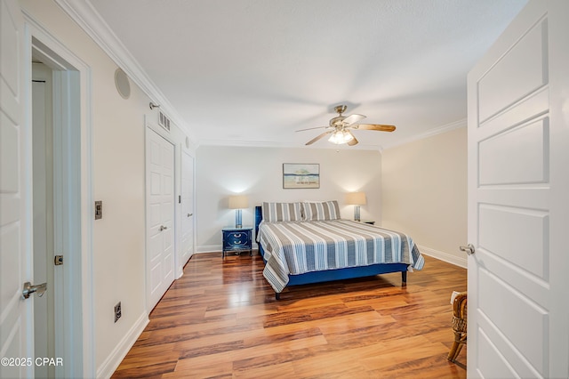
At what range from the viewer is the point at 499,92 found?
0.99m

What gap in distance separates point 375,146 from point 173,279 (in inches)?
201

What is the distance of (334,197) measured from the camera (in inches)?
196

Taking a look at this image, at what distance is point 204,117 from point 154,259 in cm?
207

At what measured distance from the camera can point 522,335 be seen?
850mm

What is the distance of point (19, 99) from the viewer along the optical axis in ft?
2.39

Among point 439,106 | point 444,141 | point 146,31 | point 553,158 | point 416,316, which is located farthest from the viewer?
point 444,141

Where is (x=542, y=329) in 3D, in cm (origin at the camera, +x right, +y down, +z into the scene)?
(97, 53, 75)

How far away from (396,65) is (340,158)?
325cm

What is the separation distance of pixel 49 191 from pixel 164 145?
1476mm

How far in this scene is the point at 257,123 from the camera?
10.9 ft

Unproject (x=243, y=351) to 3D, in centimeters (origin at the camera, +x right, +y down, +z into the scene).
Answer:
(-34, 133, 163)

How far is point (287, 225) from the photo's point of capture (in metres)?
3.80

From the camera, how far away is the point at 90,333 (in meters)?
1.26

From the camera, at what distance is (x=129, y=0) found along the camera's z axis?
117 centimetres

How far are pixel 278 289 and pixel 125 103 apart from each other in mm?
2362

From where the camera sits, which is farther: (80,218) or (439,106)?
(439,106)

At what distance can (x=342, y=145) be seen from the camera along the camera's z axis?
4902mm

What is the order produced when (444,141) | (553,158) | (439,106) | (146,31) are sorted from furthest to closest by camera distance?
(444,141) > (439,106) > (146,31) > (553,158)

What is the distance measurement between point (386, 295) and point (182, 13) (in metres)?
3.36

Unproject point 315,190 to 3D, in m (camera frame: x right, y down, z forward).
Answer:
(0.75, 0.03, 4.86)

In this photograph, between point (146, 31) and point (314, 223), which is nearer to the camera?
point (146, 31)
